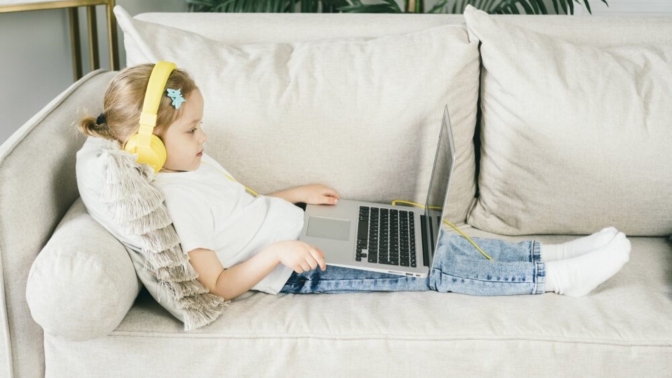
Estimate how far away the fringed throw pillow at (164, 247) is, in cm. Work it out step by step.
Edge pixels: (106, 144), (208, 324)
Physical span ≈ 38.7 cm
Span in the image = sqrt((208 - 106)^2 + (324 - 144)^2) = 207 px
Focal length ≈ 570 px
Distance from the camera = focal length * physical span / span in the image = 570 * 38.7 / 207 = 106.6 cm
